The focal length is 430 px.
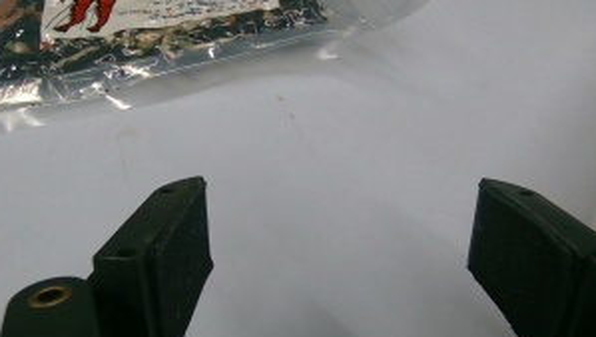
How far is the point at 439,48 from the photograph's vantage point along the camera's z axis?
0.232m

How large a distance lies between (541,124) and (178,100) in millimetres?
167

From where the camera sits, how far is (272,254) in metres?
0.154

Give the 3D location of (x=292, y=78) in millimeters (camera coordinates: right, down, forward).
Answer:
(-3, -44, 215)

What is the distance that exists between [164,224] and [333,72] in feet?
0.513

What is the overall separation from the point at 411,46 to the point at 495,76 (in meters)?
0.045

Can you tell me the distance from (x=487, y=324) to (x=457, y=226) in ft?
0.123

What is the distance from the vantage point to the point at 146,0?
23.0 cm

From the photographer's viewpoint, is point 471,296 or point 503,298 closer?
point 503,298

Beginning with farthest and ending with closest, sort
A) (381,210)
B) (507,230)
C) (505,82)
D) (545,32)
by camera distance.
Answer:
(545,32), (505,82), (381,210), (507,230)

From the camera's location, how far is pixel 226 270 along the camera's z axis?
0.492ft

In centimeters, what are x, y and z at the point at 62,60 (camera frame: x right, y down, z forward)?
(-10.9, -5.0, 20.3)

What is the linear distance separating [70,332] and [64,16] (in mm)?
207

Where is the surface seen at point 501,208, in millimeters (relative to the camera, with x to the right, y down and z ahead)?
(42, 8, 89)

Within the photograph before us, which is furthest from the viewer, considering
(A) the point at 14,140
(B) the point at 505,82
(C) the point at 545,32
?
(C) the point at 545,32

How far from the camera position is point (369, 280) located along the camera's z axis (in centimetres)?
14.7

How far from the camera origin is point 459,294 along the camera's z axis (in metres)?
0.144

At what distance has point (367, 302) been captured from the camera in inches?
5.61

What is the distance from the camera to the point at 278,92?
0.208 m

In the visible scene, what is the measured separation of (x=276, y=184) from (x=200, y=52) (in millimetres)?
78

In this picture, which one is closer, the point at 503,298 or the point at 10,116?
the point at 503,298

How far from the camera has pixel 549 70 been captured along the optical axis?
221 mm
